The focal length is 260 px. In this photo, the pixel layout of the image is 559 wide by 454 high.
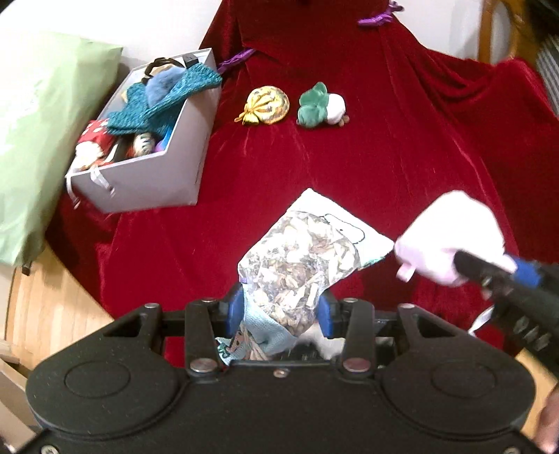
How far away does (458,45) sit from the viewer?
0.350 meters

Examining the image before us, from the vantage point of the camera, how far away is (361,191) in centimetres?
34.7

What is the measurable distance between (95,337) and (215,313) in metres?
0.051

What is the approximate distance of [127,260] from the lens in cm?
29.3

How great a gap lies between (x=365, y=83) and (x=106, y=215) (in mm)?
491

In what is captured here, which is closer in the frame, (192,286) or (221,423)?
(221,423)

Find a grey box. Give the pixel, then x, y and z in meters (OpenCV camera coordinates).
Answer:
(167, 163), at (-0.131, -0.082, 0.271)

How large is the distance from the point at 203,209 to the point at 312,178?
0.518 ft

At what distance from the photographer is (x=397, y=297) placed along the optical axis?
295 millimetres

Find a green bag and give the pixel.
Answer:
[38, 126]

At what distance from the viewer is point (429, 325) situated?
81 mm

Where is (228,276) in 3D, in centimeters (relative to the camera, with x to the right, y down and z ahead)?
(-6.3, 4.7, 29.9)

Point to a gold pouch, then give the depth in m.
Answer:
(267, 104), 0.389 m

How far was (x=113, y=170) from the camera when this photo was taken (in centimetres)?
26.2

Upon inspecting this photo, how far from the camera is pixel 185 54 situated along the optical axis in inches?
15.08

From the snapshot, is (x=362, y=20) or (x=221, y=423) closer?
(x=221, y=423)

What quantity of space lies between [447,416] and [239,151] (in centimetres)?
40.4

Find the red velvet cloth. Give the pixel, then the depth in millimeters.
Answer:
(349, 167), 364 millimeters

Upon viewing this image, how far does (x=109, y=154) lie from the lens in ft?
0.938

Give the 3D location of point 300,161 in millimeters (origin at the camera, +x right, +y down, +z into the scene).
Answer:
(27, -110, 378)

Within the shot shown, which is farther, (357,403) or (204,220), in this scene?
(204,220)
